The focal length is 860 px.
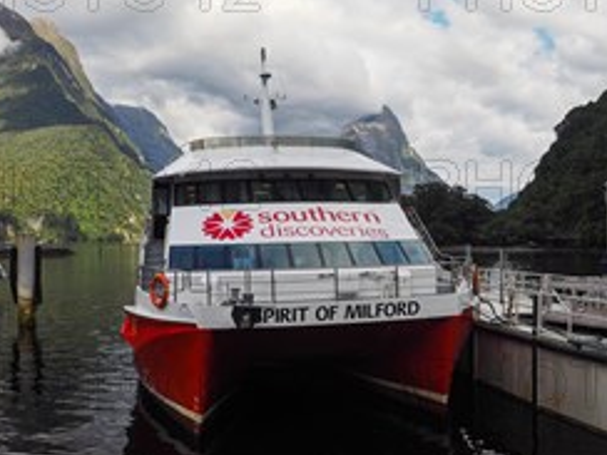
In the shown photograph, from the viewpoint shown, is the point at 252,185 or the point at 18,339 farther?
the point at 18,339

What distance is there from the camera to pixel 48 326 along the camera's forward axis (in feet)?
136

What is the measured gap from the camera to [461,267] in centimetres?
2448

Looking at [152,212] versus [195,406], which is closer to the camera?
[195,406]

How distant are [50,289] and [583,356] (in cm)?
5274

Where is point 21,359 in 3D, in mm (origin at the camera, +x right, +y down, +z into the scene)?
(-10611, 4992, 31381)

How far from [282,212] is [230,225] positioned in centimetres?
127

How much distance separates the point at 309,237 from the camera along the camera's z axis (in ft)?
64.6

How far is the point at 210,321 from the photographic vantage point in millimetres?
16315

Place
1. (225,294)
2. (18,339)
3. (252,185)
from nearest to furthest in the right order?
(225,294)
(252,185)
(18,339)

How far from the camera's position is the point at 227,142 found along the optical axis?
23365 mm

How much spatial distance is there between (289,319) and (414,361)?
4.27 m

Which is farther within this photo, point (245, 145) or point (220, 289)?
point (245, 145)

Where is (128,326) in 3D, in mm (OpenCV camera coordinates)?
(-4312, 2457, 20887)

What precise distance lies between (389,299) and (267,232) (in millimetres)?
3397

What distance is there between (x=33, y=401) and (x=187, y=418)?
7153 mm

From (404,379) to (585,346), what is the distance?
387 centimetres

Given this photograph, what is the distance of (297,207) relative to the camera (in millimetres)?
20394

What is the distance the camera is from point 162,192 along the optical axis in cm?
2305

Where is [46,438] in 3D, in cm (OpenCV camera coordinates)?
(-580, 480, 1890)

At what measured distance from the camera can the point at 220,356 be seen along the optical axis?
17.2 m

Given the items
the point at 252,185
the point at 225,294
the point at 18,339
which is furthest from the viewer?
the point at 18,339

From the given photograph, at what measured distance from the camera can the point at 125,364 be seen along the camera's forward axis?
29676 millimetres
